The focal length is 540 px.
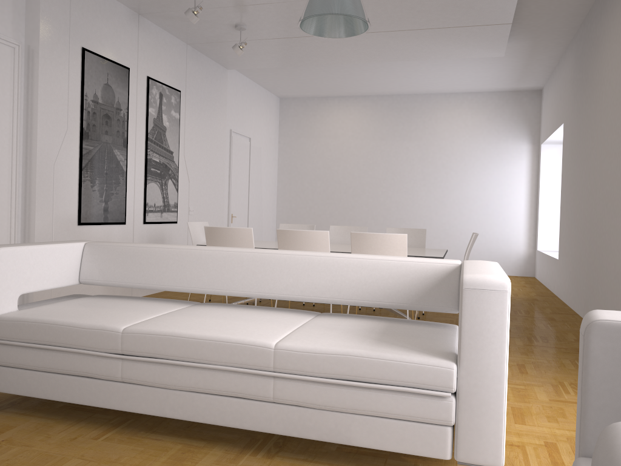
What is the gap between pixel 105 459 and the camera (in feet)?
7.50

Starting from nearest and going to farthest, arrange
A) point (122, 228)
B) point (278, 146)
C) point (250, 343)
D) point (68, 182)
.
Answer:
point (250, 343), point (68, 182), point (122, 228), point (278, 146)

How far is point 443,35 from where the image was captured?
6.67 metres

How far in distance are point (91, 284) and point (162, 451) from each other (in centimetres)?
130

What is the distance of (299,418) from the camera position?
7.43 ft

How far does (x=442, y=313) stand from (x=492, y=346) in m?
4.07

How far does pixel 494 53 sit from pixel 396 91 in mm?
3286

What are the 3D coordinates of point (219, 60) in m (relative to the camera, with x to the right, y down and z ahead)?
(-1.38, -2.42, 8.11)

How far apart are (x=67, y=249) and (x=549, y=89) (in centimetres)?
843

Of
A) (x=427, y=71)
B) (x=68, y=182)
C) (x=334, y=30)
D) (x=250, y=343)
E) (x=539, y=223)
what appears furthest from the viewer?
(x=539, y=223)

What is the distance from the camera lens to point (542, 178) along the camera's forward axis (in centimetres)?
984

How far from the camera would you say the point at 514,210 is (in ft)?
33.4

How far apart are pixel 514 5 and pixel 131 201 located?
186 inches

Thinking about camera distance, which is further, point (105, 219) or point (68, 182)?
point (105, 219)

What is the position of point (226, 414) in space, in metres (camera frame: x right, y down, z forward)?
(-0.37, 0.85, 2.36)

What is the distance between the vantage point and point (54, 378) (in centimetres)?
261

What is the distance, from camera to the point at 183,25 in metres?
6.58

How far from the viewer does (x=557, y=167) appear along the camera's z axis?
977 centimetres

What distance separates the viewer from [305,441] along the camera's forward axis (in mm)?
2527

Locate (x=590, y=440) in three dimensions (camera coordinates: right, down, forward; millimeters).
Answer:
(692, 540, 1327)

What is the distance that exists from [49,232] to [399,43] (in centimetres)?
479

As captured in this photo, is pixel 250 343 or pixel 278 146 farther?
pixel 278 146
